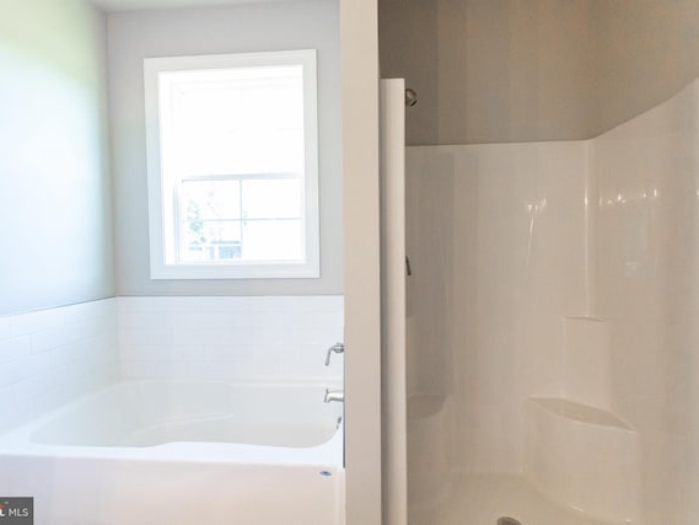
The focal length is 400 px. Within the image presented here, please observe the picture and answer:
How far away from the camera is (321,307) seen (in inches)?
94.7

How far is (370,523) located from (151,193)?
84.5 inches

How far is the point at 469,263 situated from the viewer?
6.60ft

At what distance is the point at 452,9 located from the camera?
199 centimetres

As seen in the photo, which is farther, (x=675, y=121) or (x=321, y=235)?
(x=321, y=235)

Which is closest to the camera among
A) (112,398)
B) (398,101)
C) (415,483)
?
(398,101)

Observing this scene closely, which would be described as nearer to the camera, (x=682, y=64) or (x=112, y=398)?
(x=682, y=64)

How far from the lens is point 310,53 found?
7.61ft

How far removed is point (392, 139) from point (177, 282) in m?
1.76

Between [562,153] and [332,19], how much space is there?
147cm

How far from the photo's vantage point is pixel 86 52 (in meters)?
2.28

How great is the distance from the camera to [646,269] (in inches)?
61.3

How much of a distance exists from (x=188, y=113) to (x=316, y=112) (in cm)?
87

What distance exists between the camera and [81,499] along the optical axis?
58.2 inches

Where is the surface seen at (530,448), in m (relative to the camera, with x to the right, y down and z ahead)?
(0.86, 0.89, 1.94)

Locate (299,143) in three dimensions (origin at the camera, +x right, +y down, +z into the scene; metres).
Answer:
(-0.32, -0.75, 2.52)

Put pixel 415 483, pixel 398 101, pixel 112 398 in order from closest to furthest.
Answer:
pixel 398 101, pixel 415 483, pixel 112 398

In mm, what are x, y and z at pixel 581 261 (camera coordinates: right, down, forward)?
(1113, -6, 1949)

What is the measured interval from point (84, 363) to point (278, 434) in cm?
116

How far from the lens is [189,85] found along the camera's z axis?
2518 mm

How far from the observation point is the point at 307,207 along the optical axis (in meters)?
2.38

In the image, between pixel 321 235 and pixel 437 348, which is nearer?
pixel 437 348

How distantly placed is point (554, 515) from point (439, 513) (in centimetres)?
48
